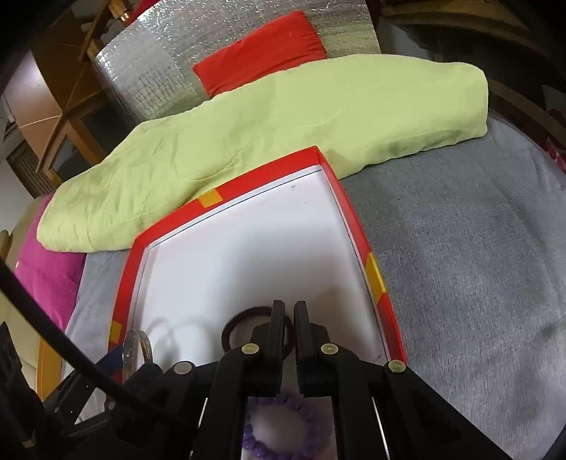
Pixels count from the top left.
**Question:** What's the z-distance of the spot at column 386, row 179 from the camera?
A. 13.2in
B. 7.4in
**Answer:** B. 7.4in

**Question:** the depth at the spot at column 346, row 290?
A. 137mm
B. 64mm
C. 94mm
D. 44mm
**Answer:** A. 137mm

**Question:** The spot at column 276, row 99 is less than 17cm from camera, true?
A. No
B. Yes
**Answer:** A. No

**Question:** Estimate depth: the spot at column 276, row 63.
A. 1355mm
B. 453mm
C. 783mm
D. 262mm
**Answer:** B. 453mm

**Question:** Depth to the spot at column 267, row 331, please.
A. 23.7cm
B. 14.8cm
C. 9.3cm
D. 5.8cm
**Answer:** C. 9.3cm

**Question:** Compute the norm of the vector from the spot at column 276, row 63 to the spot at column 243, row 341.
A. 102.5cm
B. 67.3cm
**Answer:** B. 67.3cm

